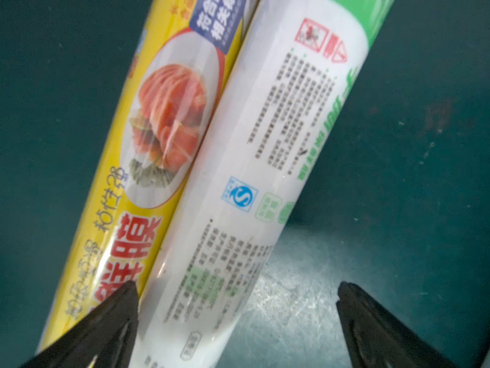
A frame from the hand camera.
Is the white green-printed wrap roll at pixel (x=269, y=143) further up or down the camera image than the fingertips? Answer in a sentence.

In the camera image, the white green-printed wrap roll at pixel (x=269, y=143) appears further up.

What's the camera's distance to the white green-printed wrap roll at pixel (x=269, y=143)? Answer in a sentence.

From the lens, the white green-printed wrap roll at pixel (x=269, y=143) is about 2.8 in away.

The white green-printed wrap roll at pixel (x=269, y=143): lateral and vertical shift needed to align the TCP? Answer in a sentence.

Depth aside, aligning with the white green-printed wrap roll at pixel (x=269, y=143) needs a move of 0.4 in right and 2.6 in up.

